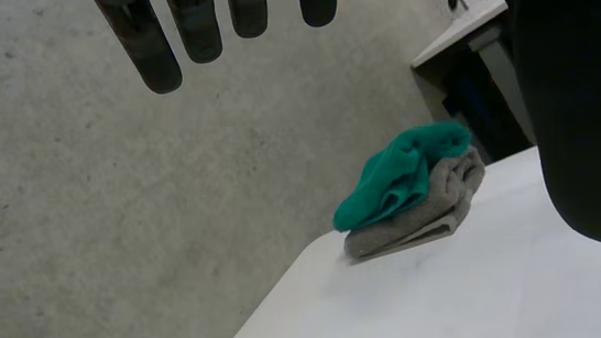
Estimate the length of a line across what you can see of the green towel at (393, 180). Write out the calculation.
Physical size: about 25.0 cm
Edges: (335, 228), (462, 126)
Size in the image = sqrt((462 - 335)^2 + (228 - 126)^2) = 163 px
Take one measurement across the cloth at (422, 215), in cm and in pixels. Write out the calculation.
Physical size: about 21.5 cm
Edges: (376, 253), (484, 167)
Size in the image = sqrt((484 - 376)^2 + (253 - 167)^2) = 138 px
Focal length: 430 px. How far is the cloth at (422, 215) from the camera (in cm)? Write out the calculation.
Depth = focal length * physical size / size in the image = 430 * 21.5 / 138 = 67.0 cm
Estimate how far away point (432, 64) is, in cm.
187.7
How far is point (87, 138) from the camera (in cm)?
72.1
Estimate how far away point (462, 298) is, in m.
0.45
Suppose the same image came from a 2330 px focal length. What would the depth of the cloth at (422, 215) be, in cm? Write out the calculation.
Depth = focal length * physical size / size in the image = 2330 * 21.5 / 138 = 363.0 cm
